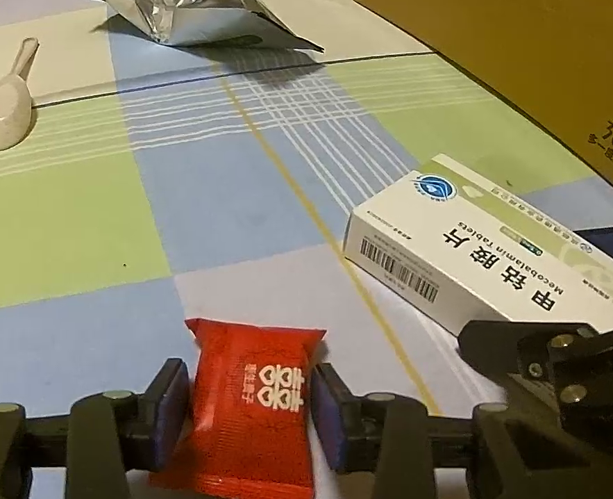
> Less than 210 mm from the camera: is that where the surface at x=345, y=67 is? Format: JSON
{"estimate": false}
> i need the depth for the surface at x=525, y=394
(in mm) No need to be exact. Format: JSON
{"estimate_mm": 182}
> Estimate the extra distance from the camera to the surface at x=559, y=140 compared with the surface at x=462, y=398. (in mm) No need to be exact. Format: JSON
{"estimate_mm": 143}
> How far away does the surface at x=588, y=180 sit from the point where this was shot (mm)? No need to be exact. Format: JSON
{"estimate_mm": 297}
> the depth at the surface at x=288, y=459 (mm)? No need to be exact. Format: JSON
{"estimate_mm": 138}
